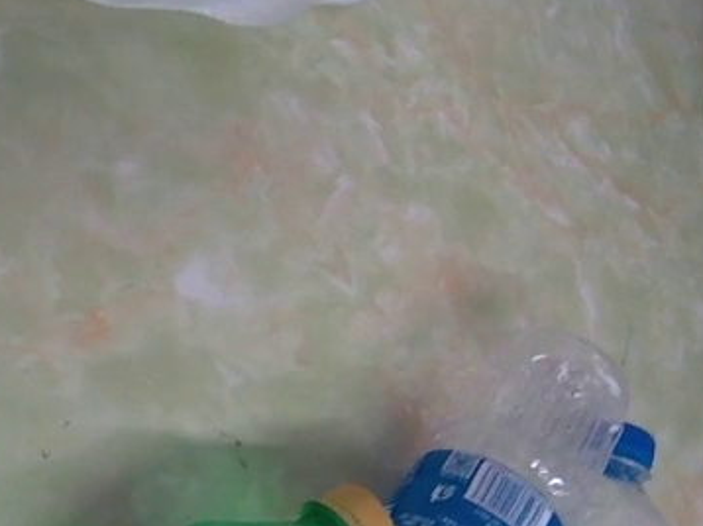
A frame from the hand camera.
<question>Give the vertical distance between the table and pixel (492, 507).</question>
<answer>5.8 cm</answer>
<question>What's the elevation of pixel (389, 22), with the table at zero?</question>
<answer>0.0 cm</answer>
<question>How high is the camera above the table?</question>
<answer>24.9 cm</answer>
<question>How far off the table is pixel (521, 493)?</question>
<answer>6.1 cm</answer>
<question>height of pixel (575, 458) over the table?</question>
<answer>6.1 cm</answer>
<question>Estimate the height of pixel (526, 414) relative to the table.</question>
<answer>5.2 cm</answer>
